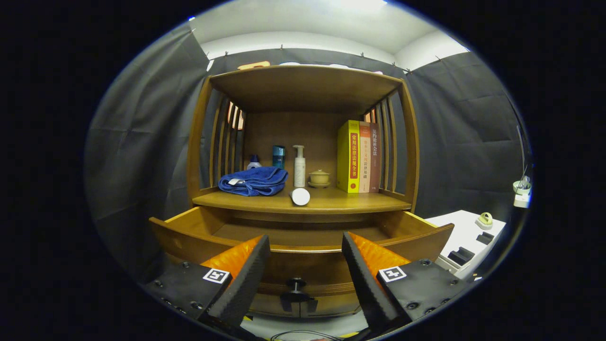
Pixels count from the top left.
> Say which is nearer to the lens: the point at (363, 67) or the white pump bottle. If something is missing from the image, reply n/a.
The white pump bottle
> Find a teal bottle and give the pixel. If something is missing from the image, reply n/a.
(278, 156)
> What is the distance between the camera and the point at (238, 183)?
39.7 centimetres
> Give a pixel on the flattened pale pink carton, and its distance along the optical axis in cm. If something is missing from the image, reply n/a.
n/a
